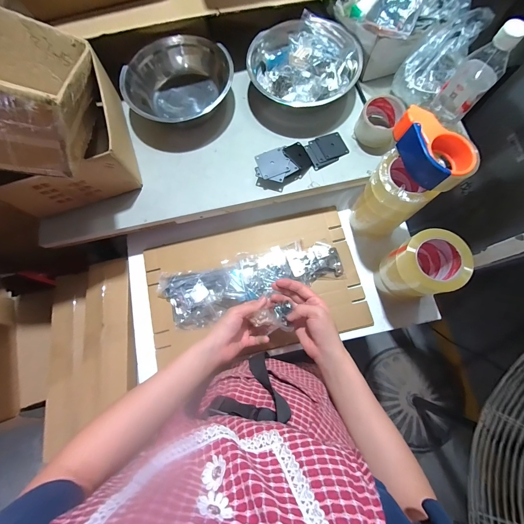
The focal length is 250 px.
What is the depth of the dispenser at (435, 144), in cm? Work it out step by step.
Endpoints: (395, 124), (470, 177)
Real size ≈ 15.2 cm
Size in the image = √((470 − 395)² + (177 − 124)²) = 92 px
Distance = focal length × real size ÷ size in the image = 250 × 15.2 ÷ 92 = 41.3 cm
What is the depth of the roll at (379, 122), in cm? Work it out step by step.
Endpoints: (390, 95), (367, 148)
Real size ≈ 12.8 cm
Size in the image = √((390 − 367)² + (148 − 95)²) = 58 px
Distance = focal length × real size ÷ size in the image = 250 × 12.8 ÷ 58 = 55.2 cm
